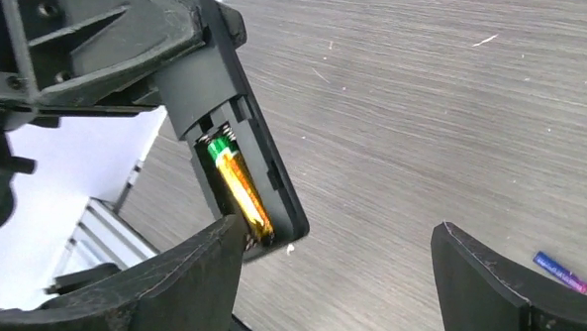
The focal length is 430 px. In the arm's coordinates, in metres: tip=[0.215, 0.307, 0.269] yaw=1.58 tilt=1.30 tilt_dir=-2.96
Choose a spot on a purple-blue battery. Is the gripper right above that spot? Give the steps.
Purple-blue battery: pixel (544, 261)
Where the gripper would land: (502, 298)
Offset right in the picture: about 0.037 m
Offset up in the picture: about 0.026 m
Picture right, in the arm's axes = (cos(yaw), sin(yaw)) = (cos(1.58), sin(1.58)) = (-0.009, 1.000)
Picture up, in the arm's axes = (-sin(yaw), cos(yaw)) = (-1.000, -0.009)
Move = offset right * picture right + offset up * picture up = 0.037 * (-0.009, 1.000) + 0.026 * (-1.000, -0.009) = (-0.026, 0.037) m
Goal = tip + move = (0.215, 0.307) + (-0.026, 0.037) = (0.189, 0.344) m
Distance to move = sqrt((-0.026)^2 + 0.037^2) = 0.045 m
Lined up (within 0.02 m)? 0.045 >= 0.02, so no
